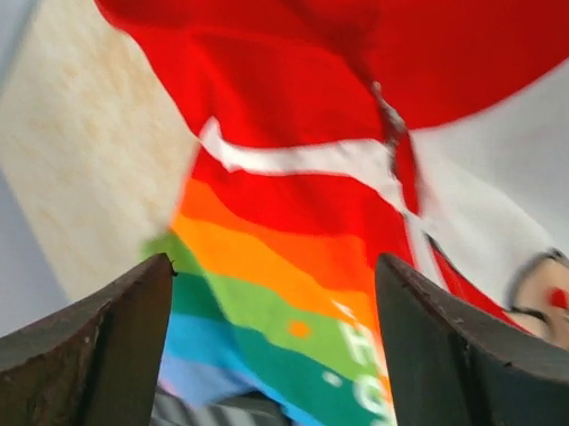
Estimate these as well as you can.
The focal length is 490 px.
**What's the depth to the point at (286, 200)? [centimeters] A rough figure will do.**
About 26 cm

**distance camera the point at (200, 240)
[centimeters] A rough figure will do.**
About 35 cm

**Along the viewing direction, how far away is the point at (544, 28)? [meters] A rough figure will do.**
About 0.14 m

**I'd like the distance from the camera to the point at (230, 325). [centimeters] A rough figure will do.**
About 36 cm

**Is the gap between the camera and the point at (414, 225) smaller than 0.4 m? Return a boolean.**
True

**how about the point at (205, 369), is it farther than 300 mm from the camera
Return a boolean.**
True

